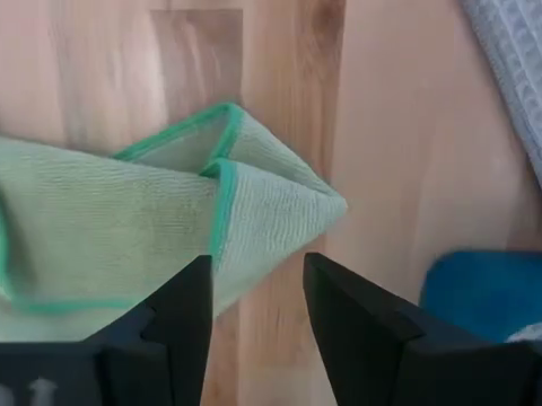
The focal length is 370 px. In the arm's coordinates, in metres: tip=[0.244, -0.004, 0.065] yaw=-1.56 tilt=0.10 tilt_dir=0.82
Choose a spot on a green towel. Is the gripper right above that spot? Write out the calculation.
Green towel: pixel (230, 203)
Spot straight below the gripper: (255, 224)
Offset right in the image ≈ -0.010 m
Offset up in the image ≈ 0.009 m
Image right, in the arm's axes = (cos(yaw), sin(yaw)) = (cos(-1.56), sin(-1.56)) = (0.011, -1.000)
Image up, in the arm's axes = (-sin(yaw), cos(yaw)) = (1.000, 0.011)
Move = offset right × image right + offset up × image up = -0.010 × (0.011, -1.000) + 0.009 × (1.000, 0.011) = (0.009, 0.010) m
Goal = tip + move = (0.244, -0.004) + (0.009, 0.010) = (0.253, 0.006) m
Length of the move = √(0.009² + 0.010²) = 0.013 m
Lined up (within 0.02 m)? 0.013 < 0.02, so yes
